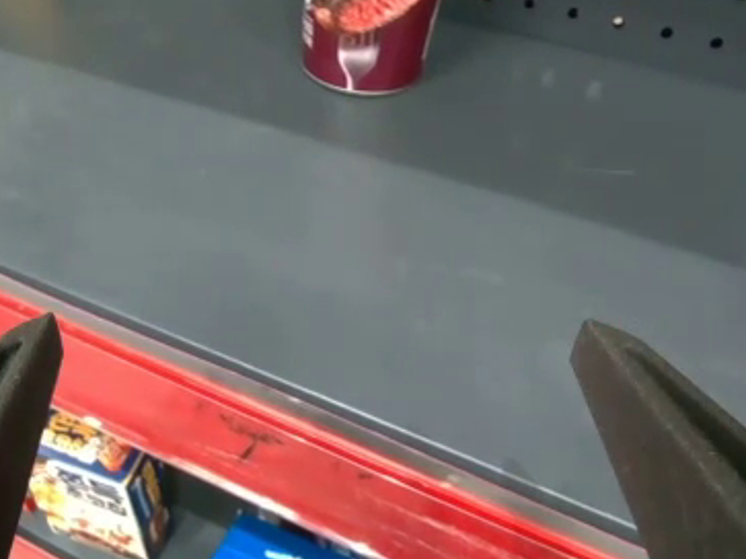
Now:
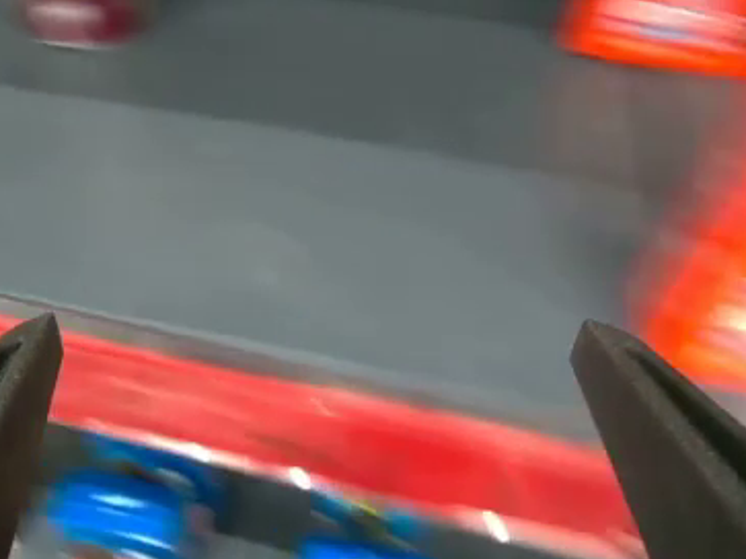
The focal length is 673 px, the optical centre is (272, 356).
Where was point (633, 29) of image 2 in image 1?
out of view
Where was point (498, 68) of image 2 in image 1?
out of view
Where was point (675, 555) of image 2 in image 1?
on the gripper
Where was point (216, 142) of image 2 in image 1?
[500, 222]
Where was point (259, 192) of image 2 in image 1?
[553, 289]
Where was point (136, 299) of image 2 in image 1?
[426, 400]
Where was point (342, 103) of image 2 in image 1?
[637, 193]
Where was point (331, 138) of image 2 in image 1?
[628, 234]
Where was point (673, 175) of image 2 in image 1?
out of view
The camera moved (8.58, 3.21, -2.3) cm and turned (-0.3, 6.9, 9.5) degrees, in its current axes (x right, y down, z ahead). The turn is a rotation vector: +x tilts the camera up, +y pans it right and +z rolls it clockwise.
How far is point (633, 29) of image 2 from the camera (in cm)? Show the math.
Match in image 1: out of view, so can't triangulate
Depth by eye ≈ 39.0 cm
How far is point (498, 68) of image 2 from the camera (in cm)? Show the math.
Match in image 1: out of view, so can't triangulate
Depth by eye ≈ 40.2 cm
